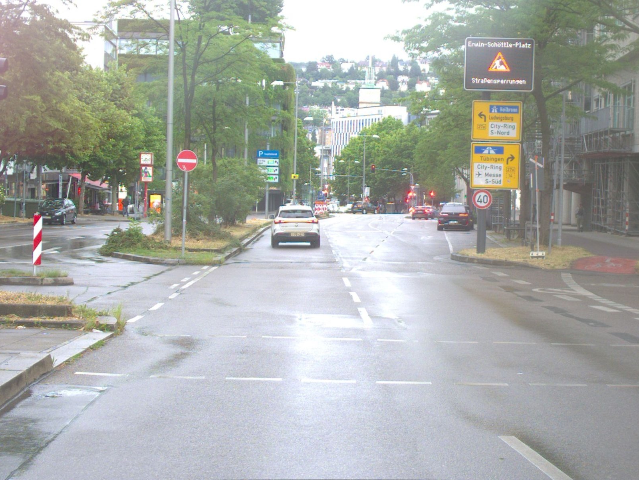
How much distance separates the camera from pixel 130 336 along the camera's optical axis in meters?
16.6

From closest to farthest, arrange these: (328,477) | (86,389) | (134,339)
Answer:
(328,477), (86,389), (134,339)

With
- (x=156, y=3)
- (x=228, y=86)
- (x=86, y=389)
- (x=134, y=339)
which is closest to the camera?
(x=86, y=389)

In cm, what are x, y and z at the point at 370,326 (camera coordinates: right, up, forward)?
(70, -116, 1865)

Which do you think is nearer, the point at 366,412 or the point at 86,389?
the point at 366,412

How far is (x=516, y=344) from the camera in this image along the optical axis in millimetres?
16528

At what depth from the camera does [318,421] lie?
10402mm

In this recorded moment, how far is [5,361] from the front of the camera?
12.2 metres

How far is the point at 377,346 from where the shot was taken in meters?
16.0

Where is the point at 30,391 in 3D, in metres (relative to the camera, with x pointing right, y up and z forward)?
(-2.37, -1.22, 11.21)

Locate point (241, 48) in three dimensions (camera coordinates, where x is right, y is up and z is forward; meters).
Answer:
(-2.72, 6.66, 47.81)

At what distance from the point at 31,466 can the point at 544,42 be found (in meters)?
34.5

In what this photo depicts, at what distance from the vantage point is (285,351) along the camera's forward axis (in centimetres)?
1516

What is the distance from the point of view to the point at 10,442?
9134mm

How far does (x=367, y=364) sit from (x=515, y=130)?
2843 centimetres

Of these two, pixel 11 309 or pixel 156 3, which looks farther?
pixel 156 3

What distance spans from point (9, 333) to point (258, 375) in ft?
14.1

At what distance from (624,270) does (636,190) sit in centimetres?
3897

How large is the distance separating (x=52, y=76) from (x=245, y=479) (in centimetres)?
6583

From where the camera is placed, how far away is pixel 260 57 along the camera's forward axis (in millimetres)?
48624

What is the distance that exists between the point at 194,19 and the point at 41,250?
797 inches

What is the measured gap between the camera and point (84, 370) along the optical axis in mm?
13019
